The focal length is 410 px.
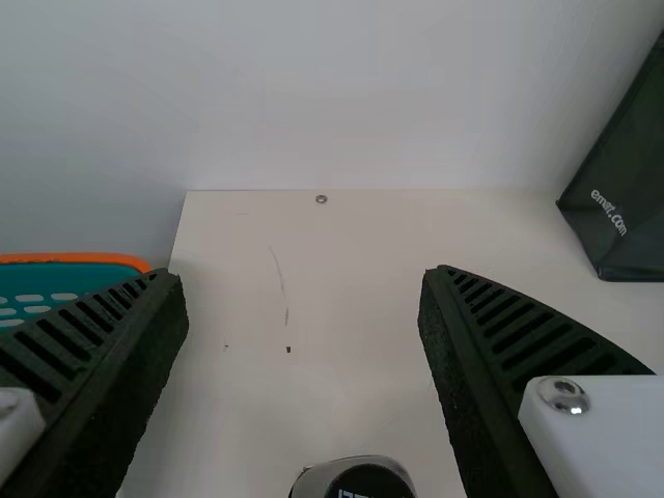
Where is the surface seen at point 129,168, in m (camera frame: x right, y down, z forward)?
(-0.245, -0.089, 0.485)

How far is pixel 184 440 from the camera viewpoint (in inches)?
12.73

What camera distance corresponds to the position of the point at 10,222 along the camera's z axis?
536 mm

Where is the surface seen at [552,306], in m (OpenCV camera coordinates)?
(0.231, 0.067, 0.422)

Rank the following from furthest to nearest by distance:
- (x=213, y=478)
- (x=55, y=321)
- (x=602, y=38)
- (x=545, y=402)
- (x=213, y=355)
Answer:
1. (x=602, y=38)
2. (x=213, y=355)
3. (x=213, y=478)
4. (x=55, y=321)
5. (x=545, y=402)

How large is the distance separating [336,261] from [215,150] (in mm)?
194

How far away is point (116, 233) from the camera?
0.561 metres

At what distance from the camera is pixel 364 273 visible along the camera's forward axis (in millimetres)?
440

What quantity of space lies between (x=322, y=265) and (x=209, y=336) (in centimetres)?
13.8

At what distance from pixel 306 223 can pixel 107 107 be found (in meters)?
0.249

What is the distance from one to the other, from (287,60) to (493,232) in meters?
0.305

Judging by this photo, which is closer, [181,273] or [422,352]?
[422,352]

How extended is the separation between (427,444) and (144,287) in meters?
0.297

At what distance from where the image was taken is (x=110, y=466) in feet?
0.252

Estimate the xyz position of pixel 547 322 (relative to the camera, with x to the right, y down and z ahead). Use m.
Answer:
(0.048, 0.018, 0.089)

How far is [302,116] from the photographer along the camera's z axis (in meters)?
0.449

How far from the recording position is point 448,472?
1.035 feet

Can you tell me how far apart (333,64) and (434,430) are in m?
0.355

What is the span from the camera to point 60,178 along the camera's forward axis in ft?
1.611

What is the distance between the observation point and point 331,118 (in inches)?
17.83

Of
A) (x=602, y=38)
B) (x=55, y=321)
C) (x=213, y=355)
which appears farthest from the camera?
(x=602, y=38)

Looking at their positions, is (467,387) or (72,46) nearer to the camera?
(467,387)
